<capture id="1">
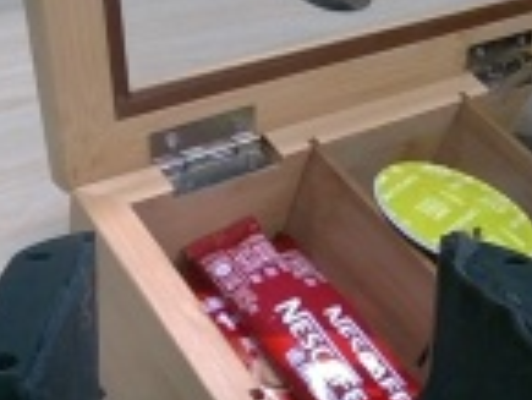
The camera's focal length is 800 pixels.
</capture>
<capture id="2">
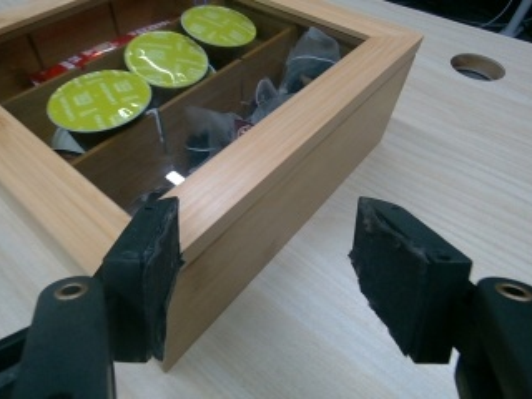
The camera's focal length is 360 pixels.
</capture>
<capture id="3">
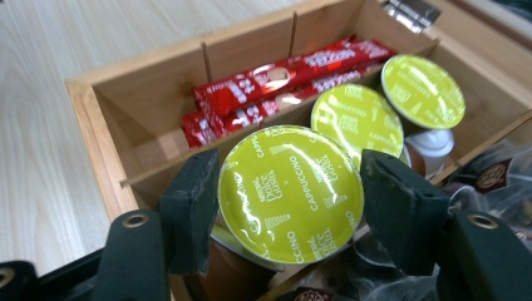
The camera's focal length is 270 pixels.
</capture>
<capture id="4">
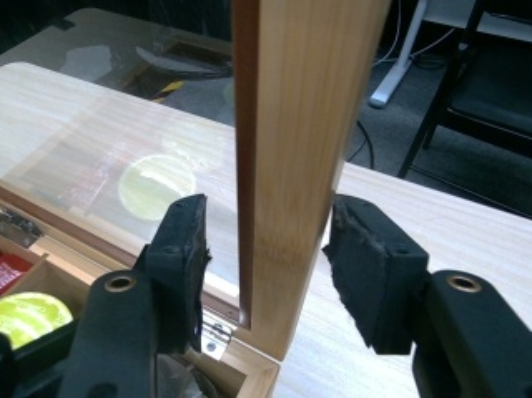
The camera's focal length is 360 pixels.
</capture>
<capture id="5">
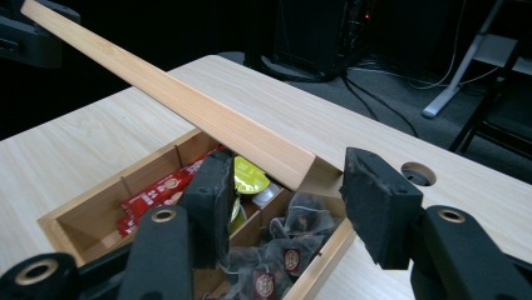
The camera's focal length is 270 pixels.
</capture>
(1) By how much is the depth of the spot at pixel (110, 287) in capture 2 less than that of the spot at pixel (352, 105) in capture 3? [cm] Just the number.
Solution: 8.0
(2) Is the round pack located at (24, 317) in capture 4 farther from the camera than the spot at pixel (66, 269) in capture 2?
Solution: no
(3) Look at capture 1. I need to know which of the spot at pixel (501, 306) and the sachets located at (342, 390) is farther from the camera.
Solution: sachets located at (342, 390)
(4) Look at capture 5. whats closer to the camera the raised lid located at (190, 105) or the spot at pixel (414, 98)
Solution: raised lid located at (190, 105)
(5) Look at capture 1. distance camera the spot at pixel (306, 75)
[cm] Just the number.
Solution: 26.2
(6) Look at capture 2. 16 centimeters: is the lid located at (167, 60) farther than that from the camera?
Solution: yes
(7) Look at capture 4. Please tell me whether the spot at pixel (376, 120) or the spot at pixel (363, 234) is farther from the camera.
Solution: spot at pixel (376, 120)
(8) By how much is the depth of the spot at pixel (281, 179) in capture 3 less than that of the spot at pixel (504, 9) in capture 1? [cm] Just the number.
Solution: 23.3
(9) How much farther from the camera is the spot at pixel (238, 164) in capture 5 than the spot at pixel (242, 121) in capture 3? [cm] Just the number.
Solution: 13.6
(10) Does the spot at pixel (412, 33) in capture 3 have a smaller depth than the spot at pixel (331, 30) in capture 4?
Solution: no
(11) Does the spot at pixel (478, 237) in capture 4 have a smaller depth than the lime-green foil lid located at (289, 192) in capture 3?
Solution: no
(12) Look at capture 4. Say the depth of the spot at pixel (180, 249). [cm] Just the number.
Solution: 7.1
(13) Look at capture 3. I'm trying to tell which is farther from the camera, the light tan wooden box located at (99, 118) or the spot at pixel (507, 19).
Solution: spot at pixel (507, 19)
